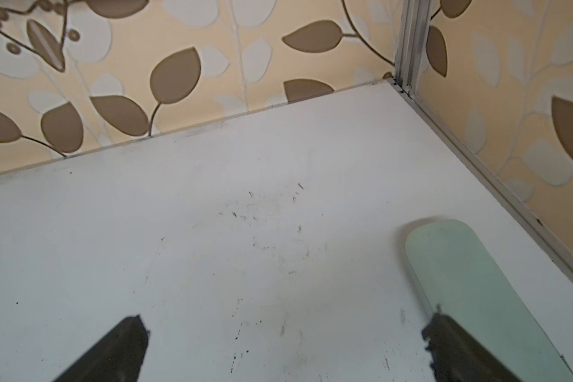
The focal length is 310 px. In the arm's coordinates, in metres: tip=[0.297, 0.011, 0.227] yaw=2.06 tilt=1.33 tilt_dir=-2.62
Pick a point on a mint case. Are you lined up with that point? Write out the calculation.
Mint case: pixel (471, 282)
Spot straight below the gripper: below the picture
Gap right in the picture ≈ 0.143 m
Gap up in the picture ≈ 0.097 m
Picture right, in the arm's axes = (cos(yaw), sin(yaw)) = (cos(2.06), sin(2.06)) = (-0.470, 0.883)
Picture up, in the arm's axes = (-sin(yaw), cos(yaw)) = (-0.883, -0.470)
Move = gap right × picture right + gap up × picture up = 0.143 × (-0.470, 0.883) + 0.097 × (-0.883, -0.470) = (-0.153, 0.081) m
Goal = tip + move = (0.297, 0.011) + (-0.153, 0.081) = (0.144, 0.092) m
Distance to move = √((-0.153)² + 0.081²) = 0.173 m
Lined up (within 0.02 m)? 0.173 ≥ 0.02, so no
